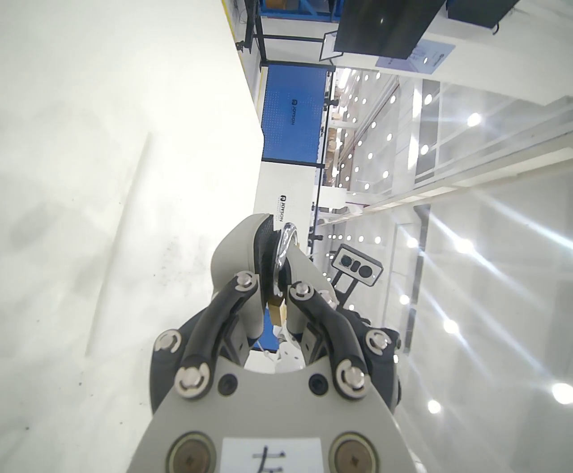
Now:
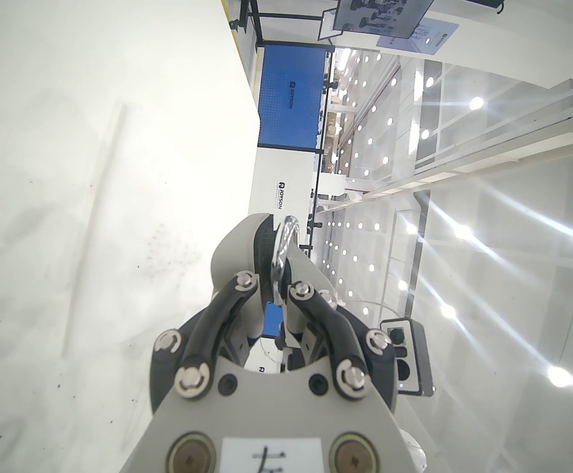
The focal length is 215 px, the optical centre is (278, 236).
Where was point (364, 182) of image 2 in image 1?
[365, 195]
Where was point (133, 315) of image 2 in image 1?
[146, 321]
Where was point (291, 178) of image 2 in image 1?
[293, 192]
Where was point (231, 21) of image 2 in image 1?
[237, 42]
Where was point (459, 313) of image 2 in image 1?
[462, 328]
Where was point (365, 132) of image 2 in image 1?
[365, 147]
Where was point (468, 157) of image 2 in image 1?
[467, 172]
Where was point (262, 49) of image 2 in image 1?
[266, 68]
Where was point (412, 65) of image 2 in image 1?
[411, 83]
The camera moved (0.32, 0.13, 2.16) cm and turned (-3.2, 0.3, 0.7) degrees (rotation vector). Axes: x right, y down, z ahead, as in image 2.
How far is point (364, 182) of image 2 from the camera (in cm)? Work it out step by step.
Same point in image 1: (365, 195)
Lens distortion: small
Corrected for the turn = (365, 195) rotated by (3.2, -0.3, -0.7) degrees = (364, 181)
Disparity in y = 181 - 182 = -1 px, too small to triangulate
Estimated depth ≈ 662.7 cm
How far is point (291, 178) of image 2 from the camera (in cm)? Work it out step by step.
Same point in image 1: (293, 192)
Lens distortion: small
Corrected for the turn = (293, 192) rotated by (3.2, -0.3, -0.7) degrees = (291, 179)
Disparity in y = 179 - 178 = 1 px, too small to triangulate
Estimated depth ≈ 313.9 cm
